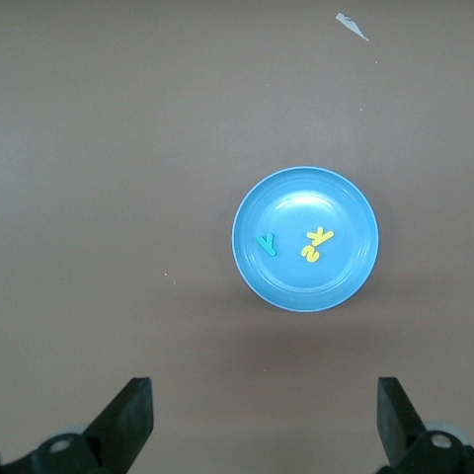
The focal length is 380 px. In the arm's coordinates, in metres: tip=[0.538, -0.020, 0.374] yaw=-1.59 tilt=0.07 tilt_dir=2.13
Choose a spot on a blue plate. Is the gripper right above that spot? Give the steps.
Blue plate: pixel (305, 237)
Where the gripper would land: (298, 251)
Error right in the picture ≈ 0.010 m
Error up in the picture ≈ 0.020 m
Picture right, in the arm's axes = (cos(yaw), sin(yaw)) = (cos(-1.59), sin(-1.59)) = (-0.019, -1.000)
Picture up, in the arm's axes = (-sin(yaw), cos(yaw)) = (1.000, -0.019)
Move = error right × picture right + error up × picture up = 0.010 × (-0.019, -1.000) + 0.020 × (1.000, -0.019) = (0.020, -0.010) m
Target = tip + move = (0.538, -0.020) + (0.020, -0.010) = (0.558, -0.030) m
Length of the move = √(0.020² + (-0.010)²) = 0.022 m
Lined up (within 0.02 m)? 0.022 ≥ 0.02, so no
